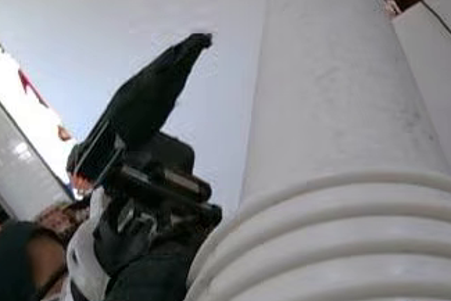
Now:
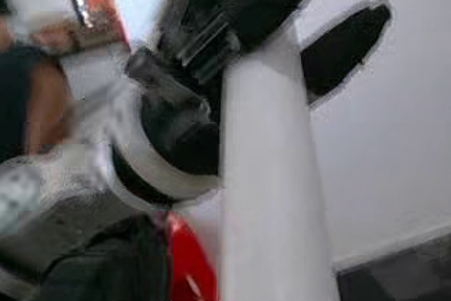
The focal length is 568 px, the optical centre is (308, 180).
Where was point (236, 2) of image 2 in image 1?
moved
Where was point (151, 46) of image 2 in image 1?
moved
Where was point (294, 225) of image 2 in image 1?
moved
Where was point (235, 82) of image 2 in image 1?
moved
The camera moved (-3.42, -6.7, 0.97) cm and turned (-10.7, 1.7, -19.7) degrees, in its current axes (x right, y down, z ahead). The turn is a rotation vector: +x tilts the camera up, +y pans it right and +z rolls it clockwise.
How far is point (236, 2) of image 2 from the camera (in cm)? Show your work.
Same point in image 1: it moved, so can't triangulate
Estimated depth ≈ 21.4 cm
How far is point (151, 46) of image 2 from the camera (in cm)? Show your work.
Same point in image 1: it moved, so can't triangulate
Estimated depth ≈ 23.8 cm
